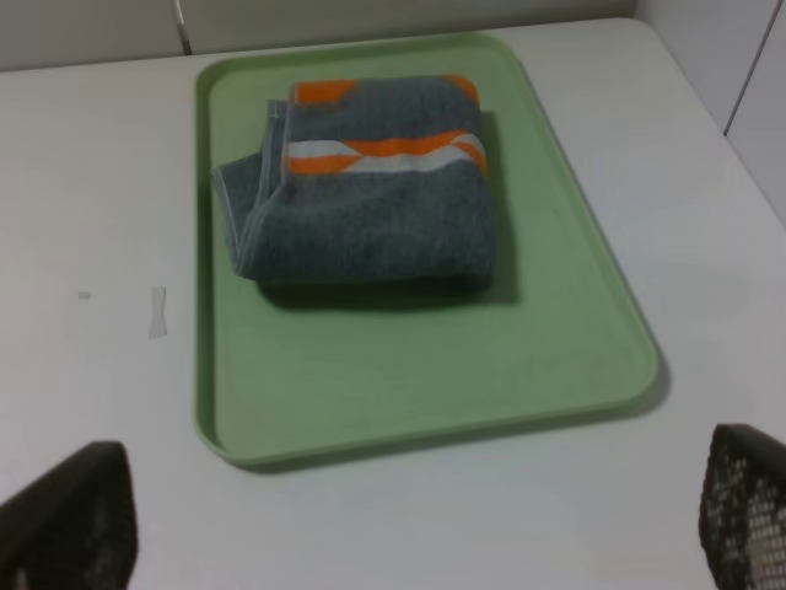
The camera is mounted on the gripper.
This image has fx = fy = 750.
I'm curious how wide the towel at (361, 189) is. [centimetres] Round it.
18
